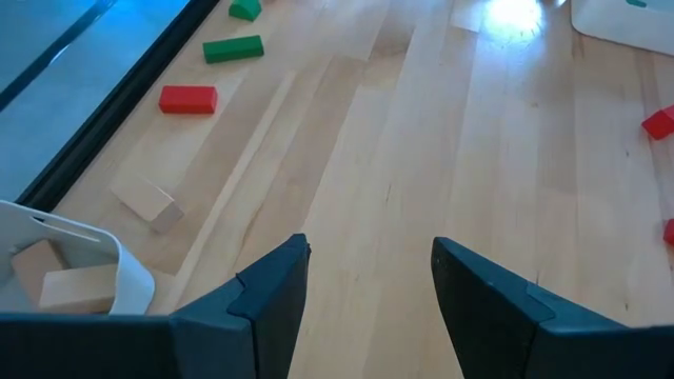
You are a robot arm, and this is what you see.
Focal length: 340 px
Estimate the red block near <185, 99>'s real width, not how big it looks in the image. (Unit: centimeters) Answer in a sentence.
The real width of the red block near <185, 99> is roughly 3.2 cm.
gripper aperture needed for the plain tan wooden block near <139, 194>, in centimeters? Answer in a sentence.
From the image, the width of the plain tan wooden block near <139, 194> is estimated at 3.0 cm.
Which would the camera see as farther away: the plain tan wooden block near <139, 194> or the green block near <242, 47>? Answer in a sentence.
Between the plain tan wooden block near <139, 194> and the green block near <242, 47>, the one lying at greater depth is the green block.
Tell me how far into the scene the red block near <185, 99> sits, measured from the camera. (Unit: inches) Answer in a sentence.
The range from the camera to the red block near <185, 99> is 15.6 in.
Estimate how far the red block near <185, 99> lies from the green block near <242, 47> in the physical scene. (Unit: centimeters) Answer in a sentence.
The distance of the green block near <242, 47> from the red block near <185, 99> is about 10.8 cm.
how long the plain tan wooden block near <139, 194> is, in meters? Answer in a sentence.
The longest visible dimension of the plain tan wooden block near <139, 194> is 0.066 m.
